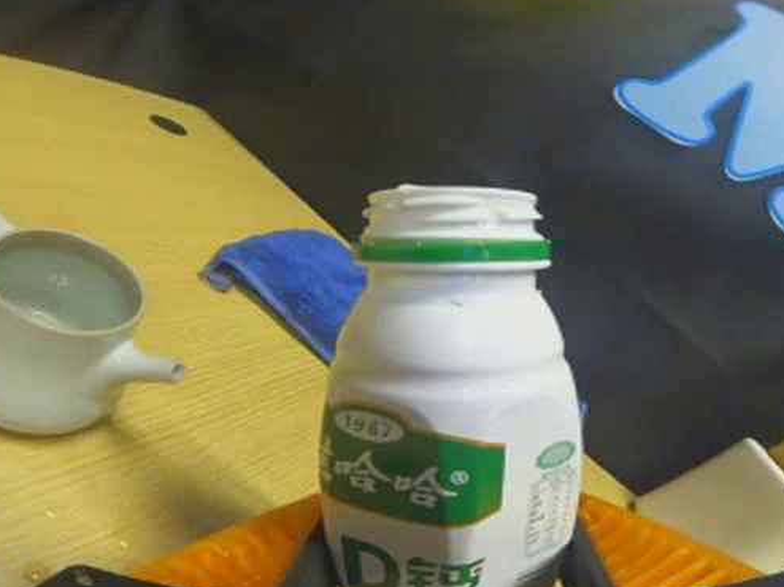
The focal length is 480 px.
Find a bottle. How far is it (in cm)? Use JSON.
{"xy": [451, 419], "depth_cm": 8.4}
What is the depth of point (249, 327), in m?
0.29
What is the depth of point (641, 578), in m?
0.08
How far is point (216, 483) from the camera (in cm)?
18.4
